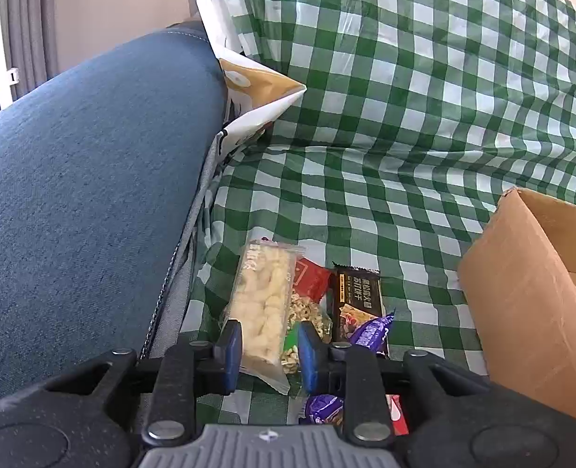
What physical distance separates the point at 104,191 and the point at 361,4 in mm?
422

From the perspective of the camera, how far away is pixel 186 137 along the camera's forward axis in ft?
0.94

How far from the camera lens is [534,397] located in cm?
21.8

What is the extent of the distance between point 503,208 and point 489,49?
318 millimetres

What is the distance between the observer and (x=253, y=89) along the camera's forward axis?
0.40 metres

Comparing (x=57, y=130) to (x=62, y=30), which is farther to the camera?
(x=62, y=30)

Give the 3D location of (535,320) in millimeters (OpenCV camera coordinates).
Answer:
(218, 73, 243)

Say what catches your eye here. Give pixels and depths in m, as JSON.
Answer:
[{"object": "purple wrapper", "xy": [372, 332], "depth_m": 0.247}, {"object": "white printed bag", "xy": [252, 90], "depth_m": 0.401}, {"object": "dark chocolate bar", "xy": [358, 302], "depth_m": 0.307}]

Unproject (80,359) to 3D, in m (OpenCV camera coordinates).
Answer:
(-0.092, 0.056, 0.128)

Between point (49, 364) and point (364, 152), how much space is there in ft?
1.65

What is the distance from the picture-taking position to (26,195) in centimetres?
13.6

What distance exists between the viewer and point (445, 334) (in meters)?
0.32

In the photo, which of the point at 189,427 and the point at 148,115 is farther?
the point at 148,115

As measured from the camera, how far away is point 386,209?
1.507 feet

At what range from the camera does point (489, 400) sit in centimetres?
6.3

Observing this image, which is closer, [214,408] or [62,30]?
[214,408]

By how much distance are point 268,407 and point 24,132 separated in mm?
254

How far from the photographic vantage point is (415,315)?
0.33 metres
